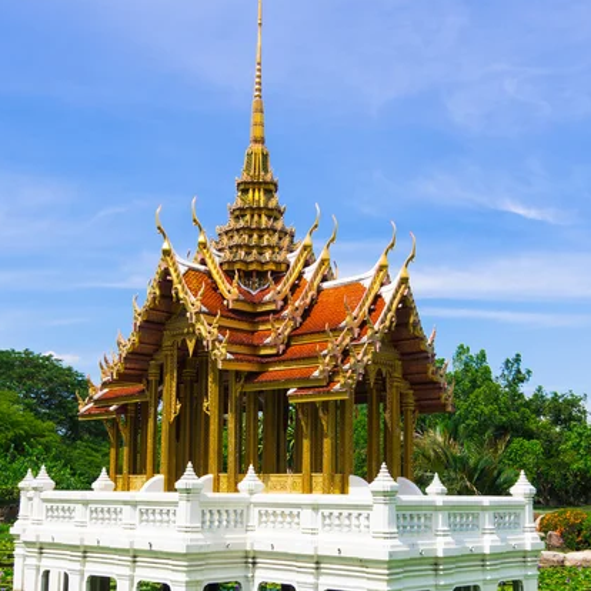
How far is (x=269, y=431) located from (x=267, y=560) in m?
3.54

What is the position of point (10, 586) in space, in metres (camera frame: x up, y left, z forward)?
(-6.72, 6.60, 20.49)

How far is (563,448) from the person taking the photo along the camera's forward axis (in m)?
57.5

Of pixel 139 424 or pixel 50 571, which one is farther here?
pixel 139 424

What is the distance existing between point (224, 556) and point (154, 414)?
524 cm

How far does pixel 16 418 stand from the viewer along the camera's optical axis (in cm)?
5151

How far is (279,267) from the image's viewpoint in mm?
18181

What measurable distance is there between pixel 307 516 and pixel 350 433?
2.33m

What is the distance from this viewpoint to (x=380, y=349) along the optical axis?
51.0 ft

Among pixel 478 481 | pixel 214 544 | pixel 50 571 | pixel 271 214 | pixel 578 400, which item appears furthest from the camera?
pixel 578 400

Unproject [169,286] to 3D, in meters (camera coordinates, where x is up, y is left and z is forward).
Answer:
(0.17, 2.31, 16.51)

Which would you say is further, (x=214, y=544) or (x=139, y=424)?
(x=139, y=424)

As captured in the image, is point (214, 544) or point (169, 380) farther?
point (169, 380)

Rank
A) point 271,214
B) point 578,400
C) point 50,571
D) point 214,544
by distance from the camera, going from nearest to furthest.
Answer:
point 214,544 < point 50,571 < point 271,214 < point 578,400

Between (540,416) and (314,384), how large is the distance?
173 feet

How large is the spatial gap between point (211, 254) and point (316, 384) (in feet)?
14.0

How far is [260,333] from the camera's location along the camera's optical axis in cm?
1684

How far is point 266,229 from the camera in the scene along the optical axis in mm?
18391

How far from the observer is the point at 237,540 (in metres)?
13.3

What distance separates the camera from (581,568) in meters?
26.3

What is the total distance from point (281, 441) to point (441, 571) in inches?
177

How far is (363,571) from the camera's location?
12089mm

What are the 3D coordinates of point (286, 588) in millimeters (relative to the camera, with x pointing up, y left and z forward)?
(-5618, 175, 17043)
